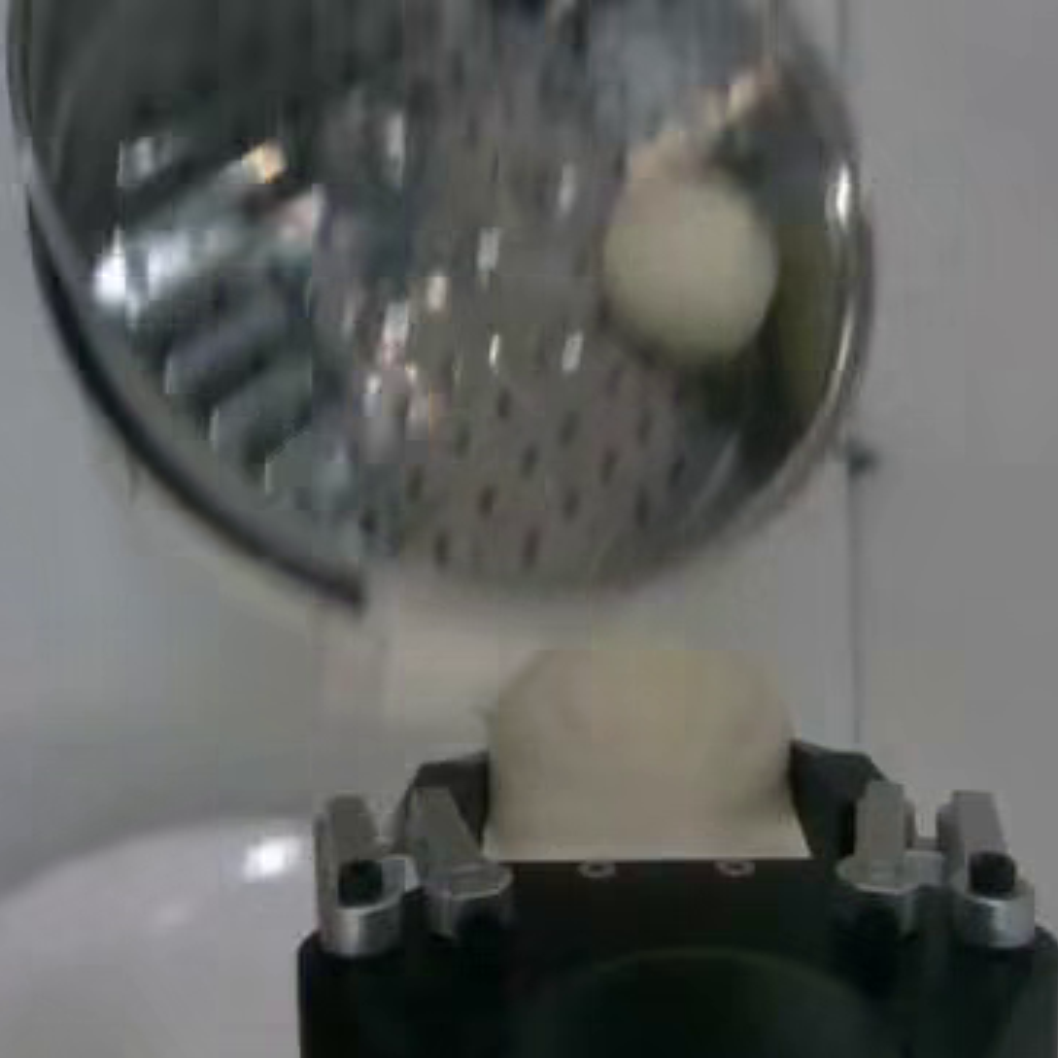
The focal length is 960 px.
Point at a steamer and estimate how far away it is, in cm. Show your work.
Pixel: (432, 275)
Edge pixels: (48, 304), (872, 304)
Size in the image = 872 − 48 = 824 px
True size ≈ 28.7 cm
Depth = focal length × true size / size in the image = 960 × 28.7 / 824 = 33.4 cm
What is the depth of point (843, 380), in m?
0.36
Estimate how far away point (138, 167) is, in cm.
32.9
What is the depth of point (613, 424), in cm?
38.9
